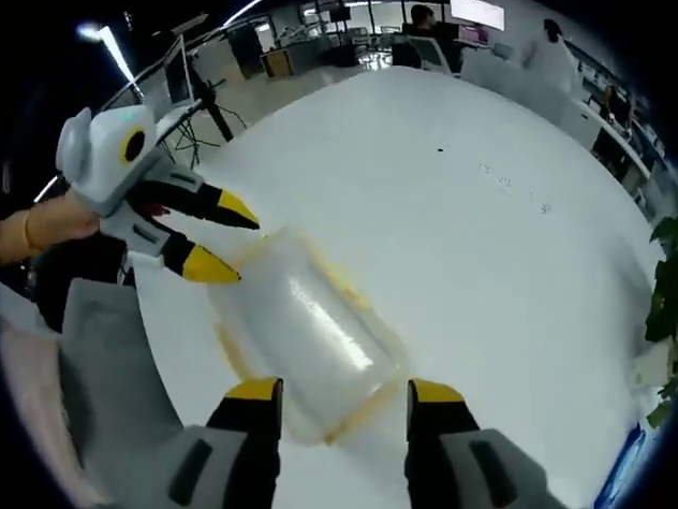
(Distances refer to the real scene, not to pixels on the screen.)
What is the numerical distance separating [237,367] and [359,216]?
246 millimetres

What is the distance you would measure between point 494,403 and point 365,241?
24.4 centimetres

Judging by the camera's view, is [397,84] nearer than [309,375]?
No

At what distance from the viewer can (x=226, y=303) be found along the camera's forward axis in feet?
0.880

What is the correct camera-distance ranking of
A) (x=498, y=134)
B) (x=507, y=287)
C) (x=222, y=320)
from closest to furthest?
(x=507, y=287)
(x=222, y=320)
(x=498, y=134)

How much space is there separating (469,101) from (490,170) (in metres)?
0.367

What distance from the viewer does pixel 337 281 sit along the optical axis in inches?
10.10

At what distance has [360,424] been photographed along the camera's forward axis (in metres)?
0.173

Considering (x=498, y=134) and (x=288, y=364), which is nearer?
(x=288, y=364)

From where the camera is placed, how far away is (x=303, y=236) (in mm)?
298

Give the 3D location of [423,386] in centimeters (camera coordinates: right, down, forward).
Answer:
(4.1, 6.3, 9.0)

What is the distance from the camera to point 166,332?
0.262 m

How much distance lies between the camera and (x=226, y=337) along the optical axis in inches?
9.57

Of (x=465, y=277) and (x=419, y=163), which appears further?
(x=419, y=163)

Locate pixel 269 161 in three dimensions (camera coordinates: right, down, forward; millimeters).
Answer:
(-138, -188, 414)

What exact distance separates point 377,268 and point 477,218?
16.2 centimetres

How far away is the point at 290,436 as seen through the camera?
6.85 inches

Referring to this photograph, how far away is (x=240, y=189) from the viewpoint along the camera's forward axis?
38.5 cm

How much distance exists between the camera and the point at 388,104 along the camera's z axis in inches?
18.74

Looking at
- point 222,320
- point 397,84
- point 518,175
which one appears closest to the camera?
point 222,320

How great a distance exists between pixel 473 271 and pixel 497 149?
30.5 cm

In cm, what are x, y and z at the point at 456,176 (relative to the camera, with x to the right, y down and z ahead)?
(18.5, -12.7, 31.1)

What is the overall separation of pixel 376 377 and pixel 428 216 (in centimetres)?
20.8
